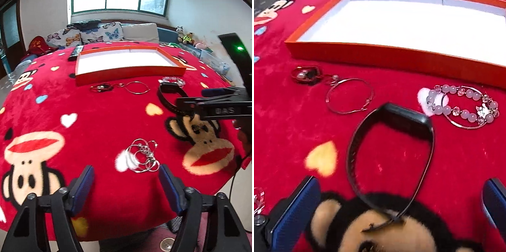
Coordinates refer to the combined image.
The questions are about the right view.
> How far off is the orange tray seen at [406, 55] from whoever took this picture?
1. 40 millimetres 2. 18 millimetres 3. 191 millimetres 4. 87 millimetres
3.
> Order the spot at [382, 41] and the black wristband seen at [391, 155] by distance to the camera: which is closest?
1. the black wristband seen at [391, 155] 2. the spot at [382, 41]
1.
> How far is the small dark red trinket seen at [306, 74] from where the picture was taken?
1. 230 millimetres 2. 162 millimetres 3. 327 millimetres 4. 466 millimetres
1.
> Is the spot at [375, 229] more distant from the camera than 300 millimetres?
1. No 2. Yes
1.
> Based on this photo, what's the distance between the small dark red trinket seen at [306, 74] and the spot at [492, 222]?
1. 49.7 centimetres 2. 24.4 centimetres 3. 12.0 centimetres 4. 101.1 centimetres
2.
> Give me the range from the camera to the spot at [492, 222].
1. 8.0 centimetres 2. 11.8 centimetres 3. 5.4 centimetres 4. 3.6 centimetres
2.
